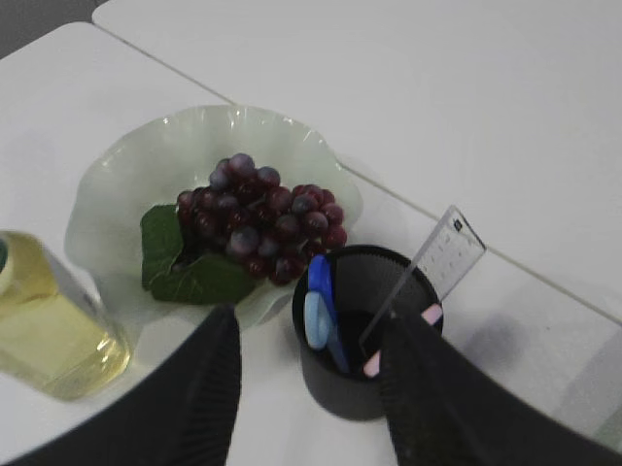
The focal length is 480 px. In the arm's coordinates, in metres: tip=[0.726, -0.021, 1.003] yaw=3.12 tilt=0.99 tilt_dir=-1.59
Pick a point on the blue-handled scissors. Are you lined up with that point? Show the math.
Blue-handled scissors: pixel (320, 311)
Where the gripper would land if lowered vertically: (308, 440)
Gap right in the picture ≈ 0.007 m
Gap up in the picture ≈ 0.044 m
Picture right, in the arm's axes = (cos(yaw), sin(yaw)) = (cos(3.12), sin(3.12)) = (-1.000, 0.022)
Picture up, in the arm's axes = (-sin(yaw), cos(yaw)) = (-0.022, -1.000)
Move = gap right × picture right + gap up × picture up = 0.007 × (-1.000, 0.022) + 0.044 × (-0.022, -1.000) = (-0.008, -0.044) m
New position = tip + move = (0.726, -0.021) + (-0.008, -0.044) = (0.718, -0.065) m
Distance to move = √((-0.008)² + (-0.044)²) = 0.045 m
Lined up (within 0.02 m)? 0.045 ≥ 0.02, so no
